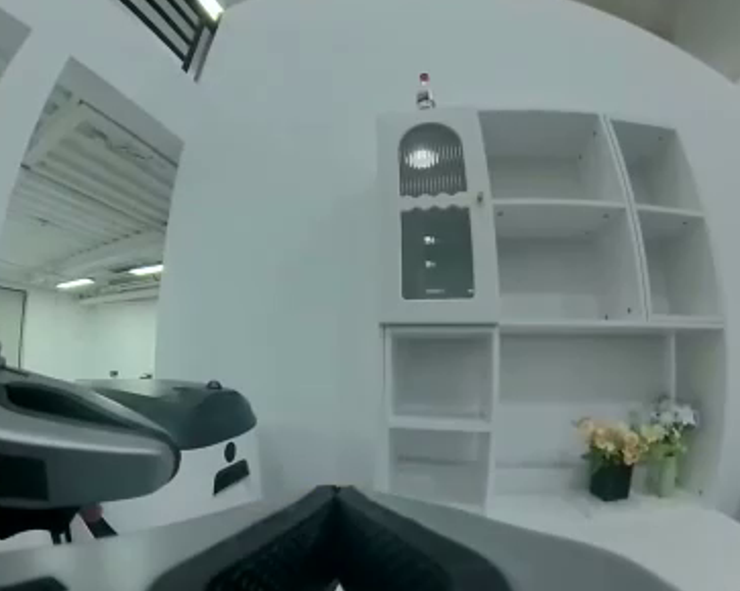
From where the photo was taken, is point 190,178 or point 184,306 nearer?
point 184,306

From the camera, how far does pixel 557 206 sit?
2.609ft

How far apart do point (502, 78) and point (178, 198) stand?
5.346ft

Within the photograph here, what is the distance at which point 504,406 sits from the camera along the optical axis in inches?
36.38

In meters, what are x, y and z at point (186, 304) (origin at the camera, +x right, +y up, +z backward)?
(-0.846, -0.025, -1.282)

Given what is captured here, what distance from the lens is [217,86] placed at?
1563mm

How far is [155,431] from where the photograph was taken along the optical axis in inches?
4.40

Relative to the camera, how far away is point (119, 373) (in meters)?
4.15

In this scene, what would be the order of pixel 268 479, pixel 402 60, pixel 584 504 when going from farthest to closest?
pixel 402 60 → pixel 268 479 → pixel 584 504

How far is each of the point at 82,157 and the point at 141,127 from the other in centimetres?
93.8

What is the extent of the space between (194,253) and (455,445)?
1.37m

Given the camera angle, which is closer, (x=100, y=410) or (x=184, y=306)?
(x=100, y=410)

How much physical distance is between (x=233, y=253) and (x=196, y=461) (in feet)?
3.01

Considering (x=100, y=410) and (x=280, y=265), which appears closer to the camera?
(x=100, y=410)

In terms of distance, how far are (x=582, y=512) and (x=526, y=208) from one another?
856 mm

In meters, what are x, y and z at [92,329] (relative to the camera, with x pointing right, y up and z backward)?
(-5.248, -0.487, -4.508)

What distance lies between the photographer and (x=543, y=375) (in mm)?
919

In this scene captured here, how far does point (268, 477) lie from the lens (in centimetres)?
103.1

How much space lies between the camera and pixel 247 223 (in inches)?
50.29

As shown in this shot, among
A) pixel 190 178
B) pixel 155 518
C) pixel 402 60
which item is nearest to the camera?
pixel 155 518

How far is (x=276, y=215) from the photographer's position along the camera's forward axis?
1.25 meters

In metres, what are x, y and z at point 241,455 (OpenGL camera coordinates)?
(-0.355, -0.443, -0.738)

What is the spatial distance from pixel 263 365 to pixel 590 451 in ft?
3.72
